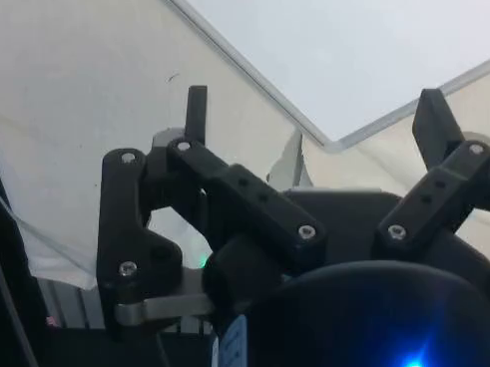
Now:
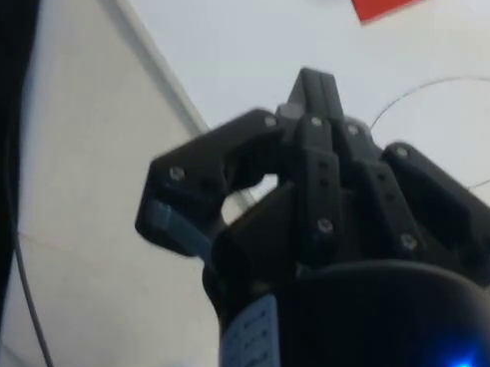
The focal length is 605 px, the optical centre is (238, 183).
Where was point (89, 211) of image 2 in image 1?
[14, 36]
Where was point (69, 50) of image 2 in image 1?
out of view
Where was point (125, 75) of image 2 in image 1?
out of view
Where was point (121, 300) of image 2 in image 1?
[95, 144]
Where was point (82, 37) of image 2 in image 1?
out of view
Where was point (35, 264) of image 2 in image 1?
out of view
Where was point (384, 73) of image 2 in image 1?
out of view
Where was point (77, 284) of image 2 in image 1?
[47, 132]
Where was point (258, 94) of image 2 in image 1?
out of view
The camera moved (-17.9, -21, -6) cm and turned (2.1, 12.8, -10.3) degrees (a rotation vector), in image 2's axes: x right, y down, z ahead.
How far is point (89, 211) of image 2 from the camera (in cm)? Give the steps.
Match in image 1: (14, 36)
Lens distortion: small
With the camera's turn undone = (14, 36) rotated by (-2.1, -12.8, 10.3) degrees = (-120, -10)
Disparity in y = -10 - 211 = -221 px
Pixels from centre = -10 - 183 = -193 px
Depth = (focal length * move down - pixels from centre * move ahead) / disparity = (605 * (-21) - (-193) * (-6)) / (-221) = (-12705 - 1158) / (-221) = -13863 / (-221) = 62.7 cm
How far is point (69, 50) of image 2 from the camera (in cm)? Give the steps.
Match in image 1: out of view, so can't triangulate
Estimated depth ~ 48.8 cm
